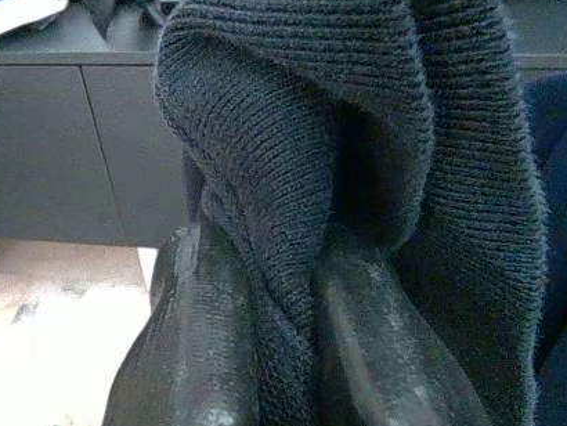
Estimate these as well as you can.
Given 90 millimeters, is the surface at column 278, row 98 nearer the camera than that?
=> Yes.
The black knit garment seen at column 309, row 132 is how far from the camera?
=> About 71 millimeters.
For this image, determine the depth of the surface at column 386, row 387.
=> About 58 millimeters.
Camera-to-surface at column 260, row 212 range?
=> About 72 millimeters.
Need depth of the surface at column 401, row 188 from the camera.
=> About 76 millimeters.
